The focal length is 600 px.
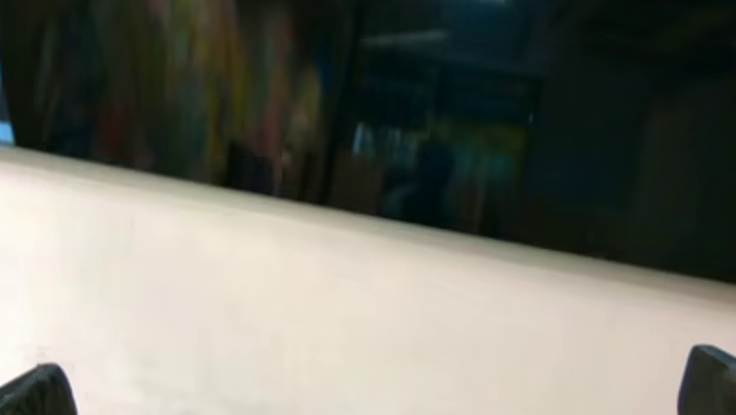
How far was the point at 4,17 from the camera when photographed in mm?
743

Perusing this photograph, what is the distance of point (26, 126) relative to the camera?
2.444ft

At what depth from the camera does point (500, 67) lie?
69.0cm

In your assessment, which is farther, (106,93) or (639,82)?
(106,93)

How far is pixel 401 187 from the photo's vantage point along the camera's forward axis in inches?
27.81

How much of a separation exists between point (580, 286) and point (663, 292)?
9.0 cm

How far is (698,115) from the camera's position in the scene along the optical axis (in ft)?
2.195

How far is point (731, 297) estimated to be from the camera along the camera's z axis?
0.656 metres

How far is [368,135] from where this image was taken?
2.321ft

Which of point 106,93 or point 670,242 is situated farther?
point 106,93

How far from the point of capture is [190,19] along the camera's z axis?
2.363 ft

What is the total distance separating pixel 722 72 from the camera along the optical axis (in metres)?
0.663

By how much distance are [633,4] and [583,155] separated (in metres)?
0.179

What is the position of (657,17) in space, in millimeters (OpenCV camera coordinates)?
(327, -215, 667)

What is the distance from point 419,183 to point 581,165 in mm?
187

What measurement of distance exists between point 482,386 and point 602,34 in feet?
1.383

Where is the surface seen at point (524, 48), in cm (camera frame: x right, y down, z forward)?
(18.1, -18.3, 68.6)

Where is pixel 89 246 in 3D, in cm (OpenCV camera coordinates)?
(-32.8, 4.5, 70.2)

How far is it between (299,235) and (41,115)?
36.7cm

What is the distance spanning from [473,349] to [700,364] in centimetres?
60.9
